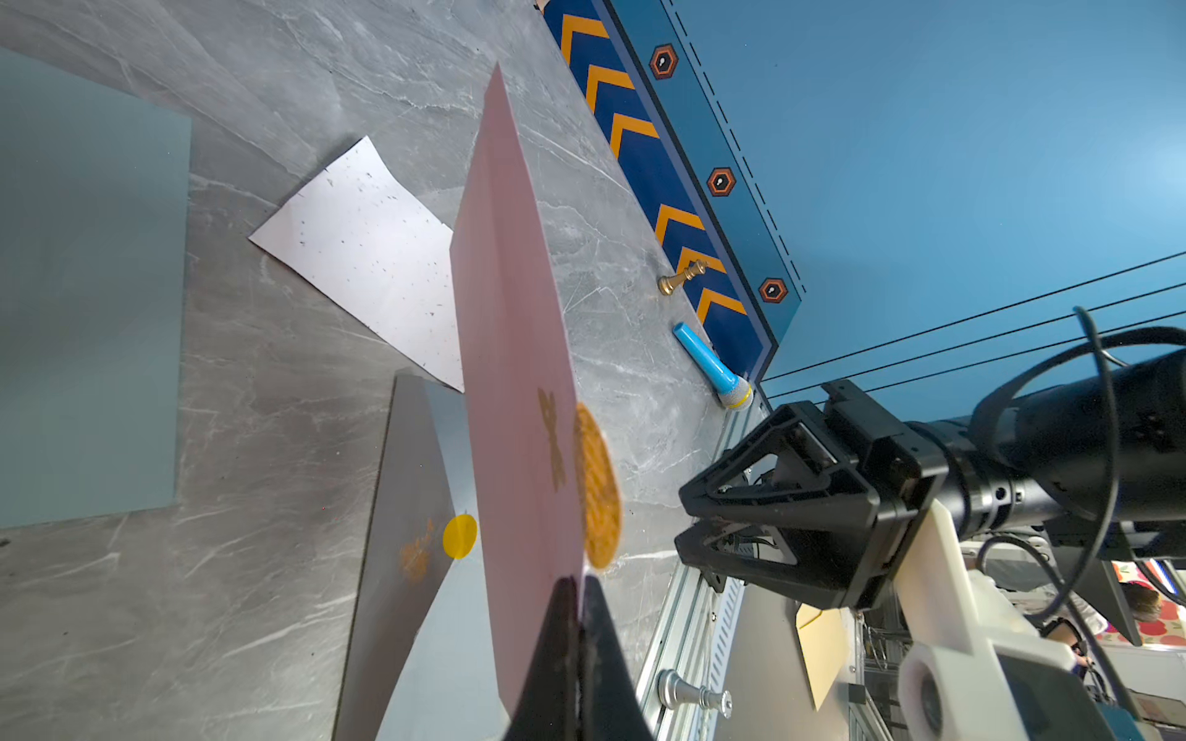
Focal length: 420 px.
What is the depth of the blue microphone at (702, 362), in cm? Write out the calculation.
Actual size ≈ 15.3 cm
Edges: (676, 338), (748, 405)
Size in the image = √((748 - 676)² + (405 - 338)²) = 98 px
Distance from the camera = focal length · actual size / size in the image = 420 · 15.3 / 98 = 65.6 cm
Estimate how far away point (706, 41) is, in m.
0.62
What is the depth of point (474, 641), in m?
0.27
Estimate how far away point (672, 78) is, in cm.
65.9
